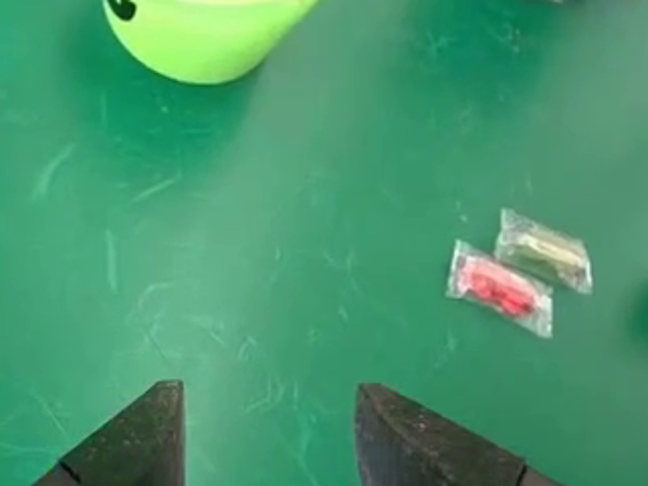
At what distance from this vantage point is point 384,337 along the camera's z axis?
0.40m

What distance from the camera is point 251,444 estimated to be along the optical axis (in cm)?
34.7

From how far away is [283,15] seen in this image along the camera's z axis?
324mm

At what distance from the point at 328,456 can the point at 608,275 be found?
9.66 inches

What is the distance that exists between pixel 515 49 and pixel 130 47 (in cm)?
28.3

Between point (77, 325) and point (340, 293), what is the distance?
0.15 meters

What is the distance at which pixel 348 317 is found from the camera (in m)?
0.39

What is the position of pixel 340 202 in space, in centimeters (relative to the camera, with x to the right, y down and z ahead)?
(0.8, -2.4, 41.4)

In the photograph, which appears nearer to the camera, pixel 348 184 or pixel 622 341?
pixel 348 184

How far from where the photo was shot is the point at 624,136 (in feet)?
1.74

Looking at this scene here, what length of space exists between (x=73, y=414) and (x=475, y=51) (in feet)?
1.21

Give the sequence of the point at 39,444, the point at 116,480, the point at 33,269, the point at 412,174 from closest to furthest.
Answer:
the point at 116,480
the point at 39,444
the point at 33,269
the point at 412,174

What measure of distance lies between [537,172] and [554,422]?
170 mm

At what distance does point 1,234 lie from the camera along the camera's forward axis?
1.059ft

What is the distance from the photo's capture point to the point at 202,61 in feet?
1.18

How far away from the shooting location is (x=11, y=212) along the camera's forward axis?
1.077 ft

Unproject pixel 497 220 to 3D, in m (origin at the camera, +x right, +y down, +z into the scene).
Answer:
(0.112, -0.013, 0.460)

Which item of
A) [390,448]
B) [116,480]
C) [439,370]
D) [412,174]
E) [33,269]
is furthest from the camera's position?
[412,174]

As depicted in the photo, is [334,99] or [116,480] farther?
[334,99]

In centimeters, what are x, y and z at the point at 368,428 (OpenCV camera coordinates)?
(0.6, 2.8, 10.0)

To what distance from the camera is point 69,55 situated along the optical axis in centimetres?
36.8

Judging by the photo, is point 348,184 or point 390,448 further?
point 348,184

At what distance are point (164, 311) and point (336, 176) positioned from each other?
140 mm
